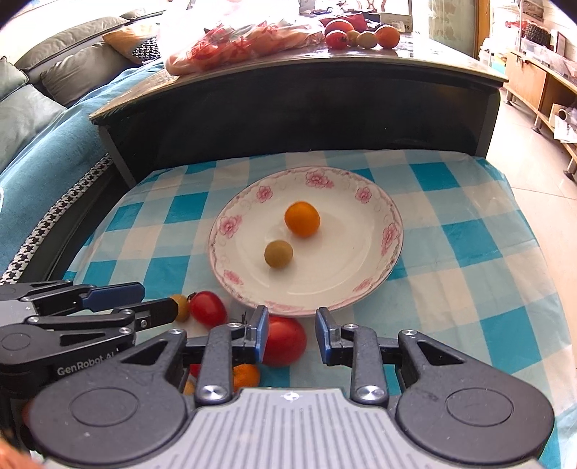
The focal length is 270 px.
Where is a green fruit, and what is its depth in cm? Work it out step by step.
Pixel: (278, 253)
Edges: (264, 254), (293, 254)
Span in pixels = 293 - 264 = 29 px
True span ≈ 2.6 cm
Depth = focal length · true span / span in pixels = 270 · 2.6 / 29 = 24.2 cm
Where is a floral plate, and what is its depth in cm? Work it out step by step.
Pixel: (361, 260)
Edges: (209, 262), (401, 219)
Span in pixels = √((401 - 209)² + (262 - 219)²) = 197 px
True span ≈ 17.9 cm
Depth = focal length · true span / span in pixels = 270 · 17.9 / 197 = 24.5 cm
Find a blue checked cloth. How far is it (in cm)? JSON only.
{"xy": [469, 253], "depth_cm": 22.7}
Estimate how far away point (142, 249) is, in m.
0.31
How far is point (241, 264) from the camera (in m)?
0.26
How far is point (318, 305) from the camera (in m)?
0.21
